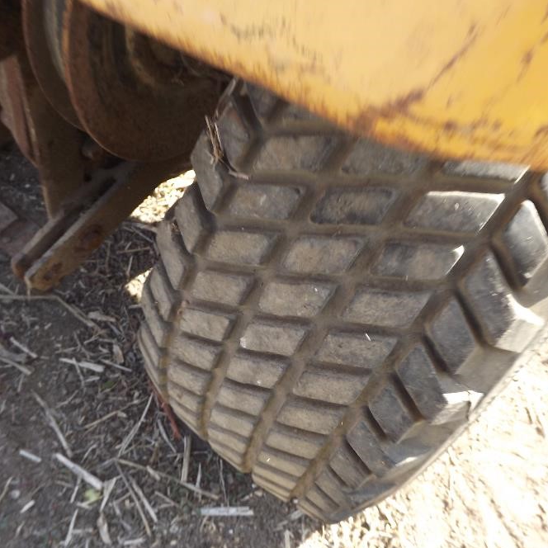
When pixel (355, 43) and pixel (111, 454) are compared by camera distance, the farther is pixel (111, 454).
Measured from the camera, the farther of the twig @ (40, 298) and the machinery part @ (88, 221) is the twig.
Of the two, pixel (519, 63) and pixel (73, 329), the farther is pixel (73, 329).
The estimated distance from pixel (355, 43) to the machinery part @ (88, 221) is 46.1 cm.
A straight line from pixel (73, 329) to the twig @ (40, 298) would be 6.3 cm long.
